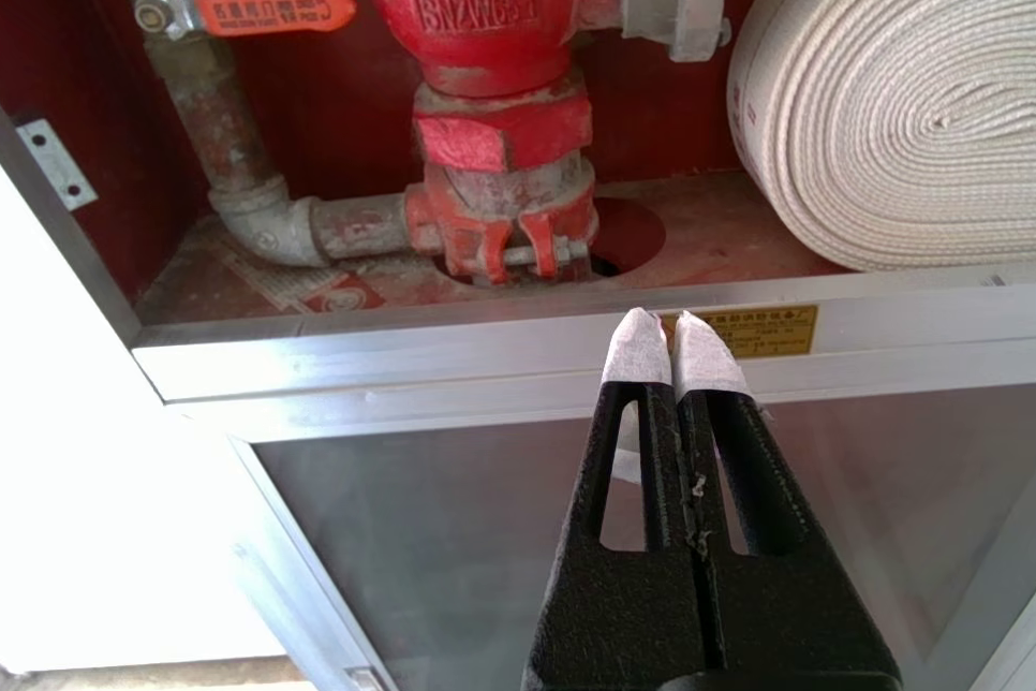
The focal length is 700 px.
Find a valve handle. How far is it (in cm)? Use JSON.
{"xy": [260, 12], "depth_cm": 30.0}
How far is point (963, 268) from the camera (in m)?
0.363
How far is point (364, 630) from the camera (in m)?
0.562
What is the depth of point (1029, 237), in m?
0.374
